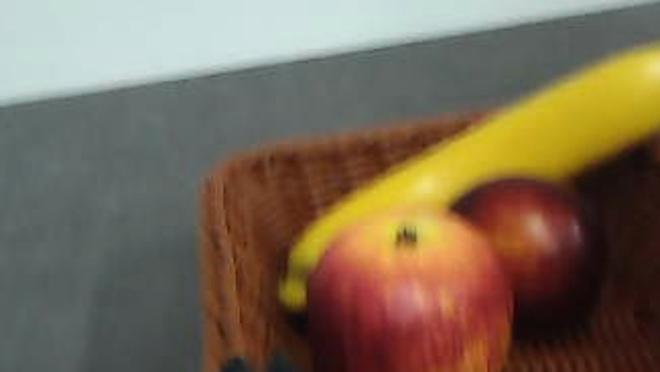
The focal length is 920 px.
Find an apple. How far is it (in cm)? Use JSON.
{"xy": [409, 293], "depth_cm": 28.8}
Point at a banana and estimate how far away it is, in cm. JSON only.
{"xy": [612, 104], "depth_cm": 36.1}
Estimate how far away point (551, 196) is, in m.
0.34
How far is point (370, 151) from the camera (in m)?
0.43
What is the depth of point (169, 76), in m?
0.72
